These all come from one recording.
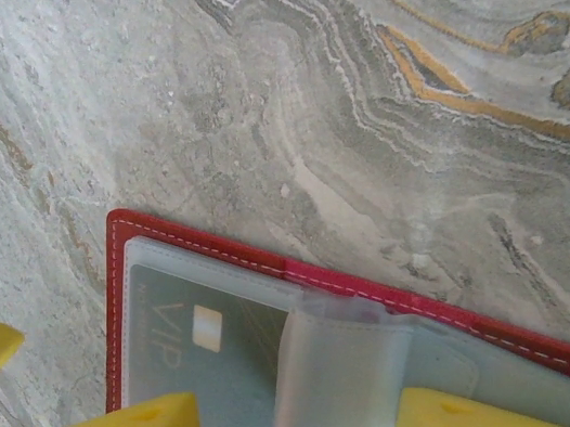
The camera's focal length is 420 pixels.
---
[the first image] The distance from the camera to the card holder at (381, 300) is 92 mm.
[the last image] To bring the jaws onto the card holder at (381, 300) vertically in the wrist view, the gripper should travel 22 mm up.
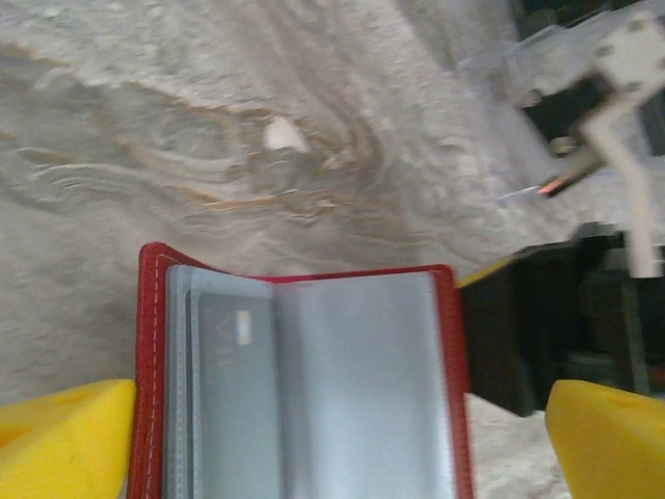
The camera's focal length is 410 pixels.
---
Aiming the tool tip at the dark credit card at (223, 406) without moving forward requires 37 mm left and 27 mm down.
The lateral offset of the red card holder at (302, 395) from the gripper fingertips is 16 mm left.
